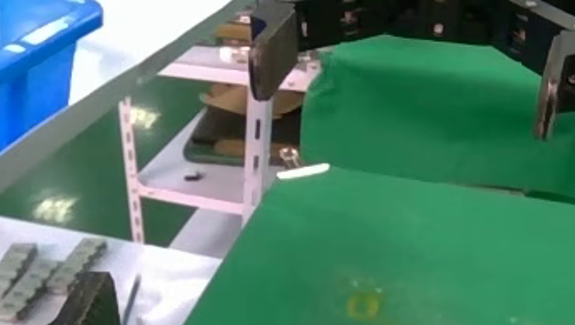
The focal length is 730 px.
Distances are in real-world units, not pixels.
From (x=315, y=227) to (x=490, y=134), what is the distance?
26.99 inches

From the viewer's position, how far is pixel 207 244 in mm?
1967

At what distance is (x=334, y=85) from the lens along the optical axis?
1.455 m

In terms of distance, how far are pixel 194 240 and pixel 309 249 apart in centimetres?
120.8

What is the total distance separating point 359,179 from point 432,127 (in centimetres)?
52.7

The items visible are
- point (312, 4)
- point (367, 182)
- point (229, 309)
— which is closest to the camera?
point (312, 4)

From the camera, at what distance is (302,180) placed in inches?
37.06

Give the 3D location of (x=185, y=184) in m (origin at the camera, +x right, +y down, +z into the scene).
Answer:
(-0.249, 0.056, 1.786)

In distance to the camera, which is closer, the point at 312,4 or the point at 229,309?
the point at 312,4

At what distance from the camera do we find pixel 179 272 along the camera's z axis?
3.120 ft

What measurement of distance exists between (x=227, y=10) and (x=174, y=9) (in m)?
0.051

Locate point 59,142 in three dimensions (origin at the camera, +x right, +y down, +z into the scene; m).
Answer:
(-0.141, -0.011, 0.454)

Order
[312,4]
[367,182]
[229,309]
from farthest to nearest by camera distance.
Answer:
[367,182]
[229,309]
[312,4]

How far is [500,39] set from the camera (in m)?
0.310

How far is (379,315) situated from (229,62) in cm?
106.0

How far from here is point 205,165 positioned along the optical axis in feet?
6.206

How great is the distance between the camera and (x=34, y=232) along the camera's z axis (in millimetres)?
1027

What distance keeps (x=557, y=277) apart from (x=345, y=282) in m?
0.234

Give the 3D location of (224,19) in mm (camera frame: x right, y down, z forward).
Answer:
(-57, -127, 672)

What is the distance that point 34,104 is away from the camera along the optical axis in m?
0.419

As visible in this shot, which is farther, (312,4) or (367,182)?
(367,182)

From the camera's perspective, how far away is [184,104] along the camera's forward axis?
2.781m
